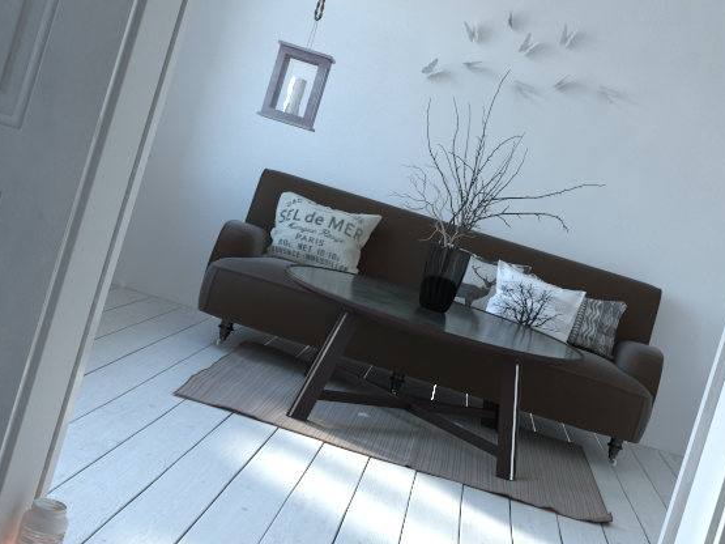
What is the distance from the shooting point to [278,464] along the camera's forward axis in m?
3.79

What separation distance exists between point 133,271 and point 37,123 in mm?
4247

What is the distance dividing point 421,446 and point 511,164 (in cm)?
202

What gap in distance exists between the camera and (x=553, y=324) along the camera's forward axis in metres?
5.50

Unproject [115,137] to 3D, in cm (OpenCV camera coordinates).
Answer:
(-47, -26, 225)

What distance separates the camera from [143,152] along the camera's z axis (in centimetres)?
246

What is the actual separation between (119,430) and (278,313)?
1.64 metres

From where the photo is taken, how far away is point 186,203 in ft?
20.5

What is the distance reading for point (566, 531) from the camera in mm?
3967

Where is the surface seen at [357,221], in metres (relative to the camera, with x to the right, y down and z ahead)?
(-0.02, -0.25, 5.77)

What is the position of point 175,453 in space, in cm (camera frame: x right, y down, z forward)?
(-56, 54, 360)

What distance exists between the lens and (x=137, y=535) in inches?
112

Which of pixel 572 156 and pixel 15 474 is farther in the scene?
pixel 572 156

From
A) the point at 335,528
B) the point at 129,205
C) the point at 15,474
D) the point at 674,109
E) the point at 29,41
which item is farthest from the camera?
the point at 674,109

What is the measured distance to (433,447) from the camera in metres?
4.63

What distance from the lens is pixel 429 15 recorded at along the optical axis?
6.06 metres

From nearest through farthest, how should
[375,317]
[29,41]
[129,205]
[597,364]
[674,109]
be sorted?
[29,41] → [129,205] → [375,317] → [597,364] → [674,109]

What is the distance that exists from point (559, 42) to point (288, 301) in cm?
203

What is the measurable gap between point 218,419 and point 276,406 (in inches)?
17.6

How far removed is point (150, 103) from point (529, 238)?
3.92 meters

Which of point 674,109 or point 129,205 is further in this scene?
point 674,109

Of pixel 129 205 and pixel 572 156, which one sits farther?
pixel 572 156

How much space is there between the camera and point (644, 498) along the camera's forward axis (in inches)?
190
